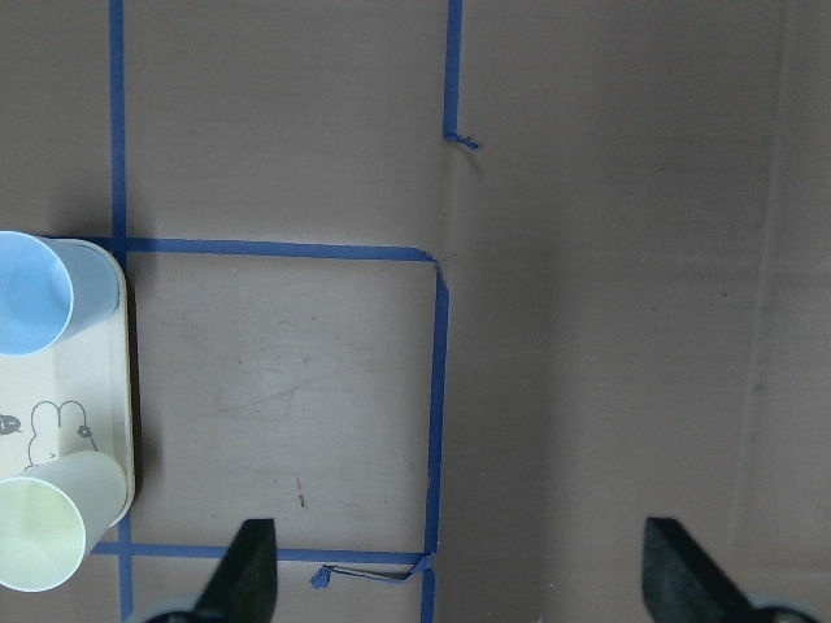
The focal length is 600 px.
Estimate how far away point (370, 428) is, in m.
0.462
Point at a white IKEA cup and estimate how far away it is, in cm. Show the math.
Pixel: (61, 537)
Opposite edges: (63, 457), (63, 582)
Size in the image = 582 − 457 = 125 px
Physical size ≈ 8.3 cm
Distance from the camera = focal length × physical size ÷ size in the image = 600 × 8.3 ÷ 125 = 39.8 cm
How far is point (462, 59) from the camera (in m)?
0.430
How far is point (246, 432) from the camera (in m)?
0.462
